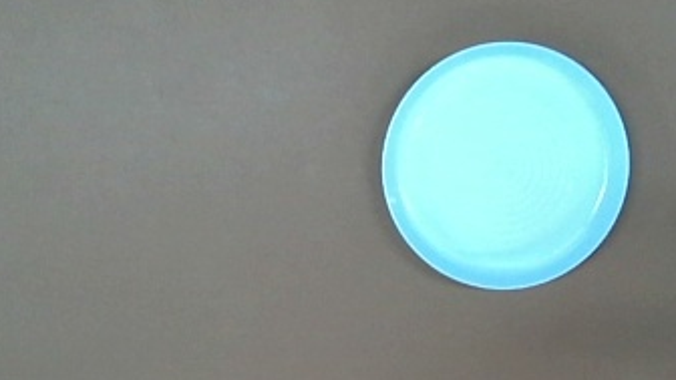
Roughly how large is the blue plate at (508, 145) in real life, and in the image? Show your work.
True size: about 18.5 cm
Edges: (505, 43), (505, 288)
Size in pixels = 288 - 43 = 245 px
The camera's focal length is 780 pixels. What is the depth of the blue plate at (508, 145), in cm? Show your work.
Depth = focal length * true size / size in pixels = 780 * 18.5 / 245 = 58.9 cm
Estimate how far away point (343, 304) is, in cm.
63.3
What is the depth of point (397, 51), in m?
0.592
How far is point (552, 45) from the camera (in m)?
0.586
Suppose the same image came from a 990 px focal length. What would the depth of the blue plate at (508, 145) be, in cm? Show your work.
Depth = focal length * true size / size in pixels = 990 * 18.5 / 245 = 74.8 cm
